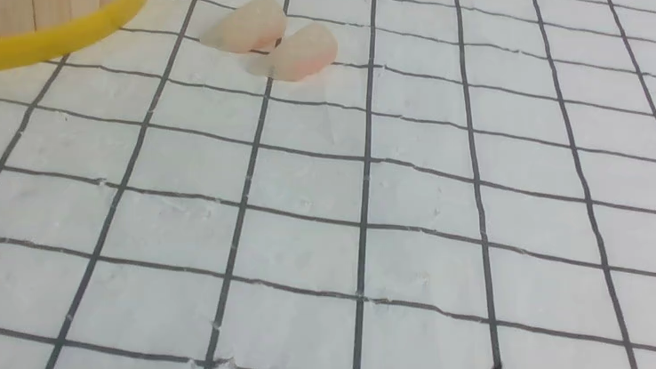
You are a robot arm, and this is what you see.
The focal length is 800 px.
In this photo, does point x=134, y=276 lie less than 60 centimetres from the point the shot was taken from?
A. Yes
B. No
A.
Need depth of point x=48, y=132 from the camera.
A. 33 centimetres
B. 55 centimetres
A.
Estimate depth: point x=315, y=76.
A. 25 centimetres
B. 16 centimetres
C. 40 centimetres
C.
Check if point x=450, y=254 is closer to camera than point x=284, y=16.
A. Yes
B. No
A.
